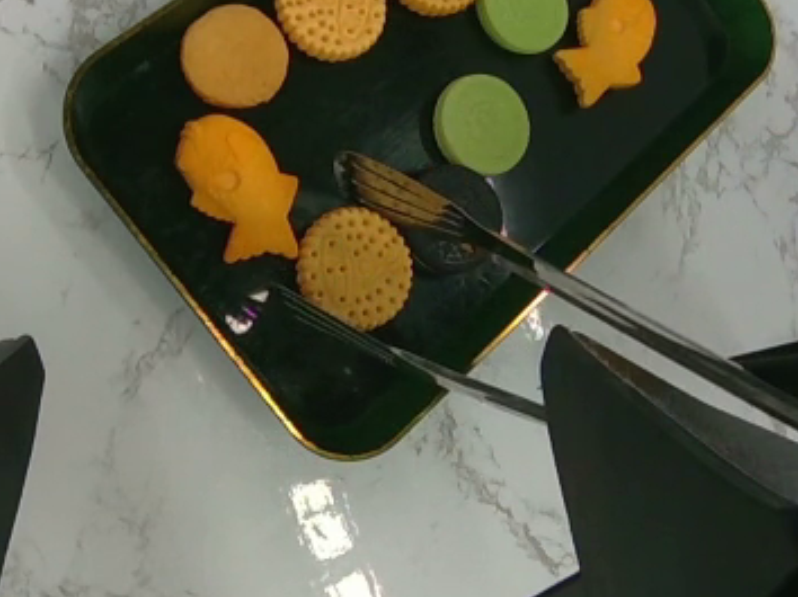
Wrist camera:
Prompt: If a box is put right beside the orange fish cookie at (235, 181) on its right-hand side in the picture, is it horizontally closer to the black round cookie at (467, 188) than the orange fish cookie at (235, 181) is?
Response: yes

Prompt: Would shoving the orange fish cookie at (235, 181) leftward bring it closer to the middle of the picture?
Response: no

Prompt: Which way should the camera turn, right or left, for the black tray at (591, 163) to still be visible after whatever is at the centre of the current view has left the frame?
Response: right

